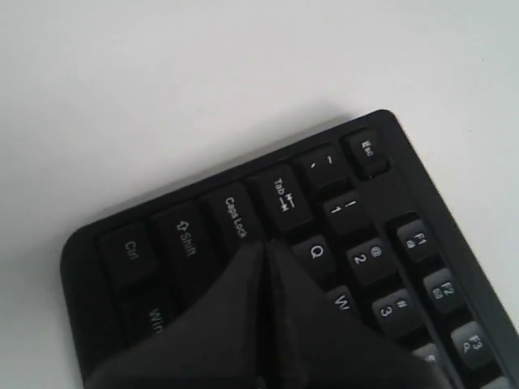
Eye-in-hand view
- fingertip advance needed to reach the keyboard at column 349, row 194: 0.037 metres
- Up/down to aim the jaws at the keyboard (camera frame): up
- the keyboard sideways distance from gripper: right: 0.032 metres
